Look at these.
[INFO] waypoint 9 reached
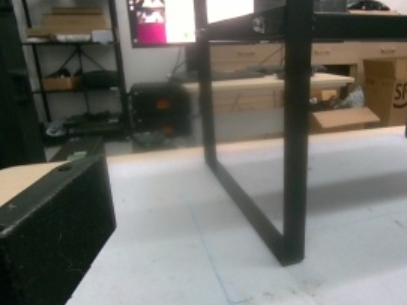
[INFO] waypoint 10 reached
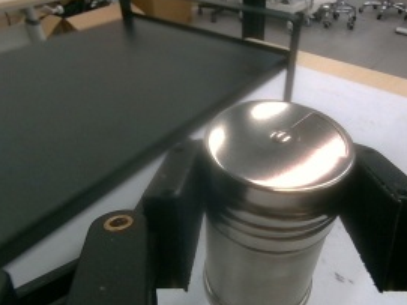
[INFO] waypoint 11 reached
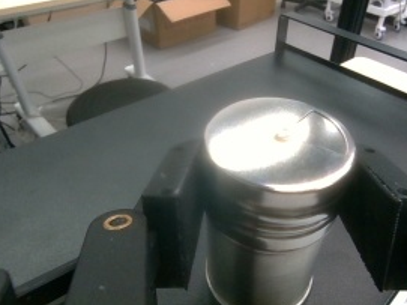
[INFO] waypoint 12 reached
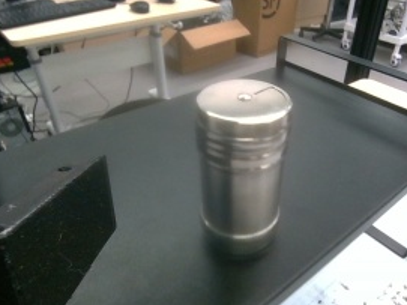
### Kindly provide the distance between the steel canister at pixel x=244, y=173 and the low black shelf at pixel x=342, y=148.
Estimated: 138 mm.

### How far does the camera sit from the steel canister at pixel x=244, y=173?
131 mm from the camera.

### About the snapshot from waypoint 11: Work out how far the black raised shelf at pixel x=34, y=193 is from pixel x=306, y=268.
Close to 151 mm.

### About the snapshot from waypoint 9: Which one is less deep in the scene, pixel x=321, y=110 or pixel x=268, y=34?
It's pixel x=268, y=34.

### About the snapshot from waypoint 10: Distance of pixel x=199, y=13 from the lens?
Around 3040 mm.

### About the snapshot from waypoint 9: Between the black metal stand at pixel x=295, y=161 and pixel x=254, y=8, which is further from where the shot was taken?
Looks like pixel x=254, y=8.

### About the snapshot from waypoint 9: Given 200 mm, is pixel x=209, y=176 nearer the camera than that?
No

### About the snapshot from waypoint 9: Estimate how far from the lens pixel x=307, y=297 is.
Close to 179 mm.

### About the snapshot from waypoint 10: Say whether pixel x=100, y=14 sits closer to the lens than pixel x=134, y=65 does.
No

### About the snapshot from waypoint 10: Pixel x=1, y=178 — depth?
It's 169 mm away.

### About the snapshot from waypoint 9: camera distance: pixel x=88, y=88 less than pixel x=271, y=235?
No

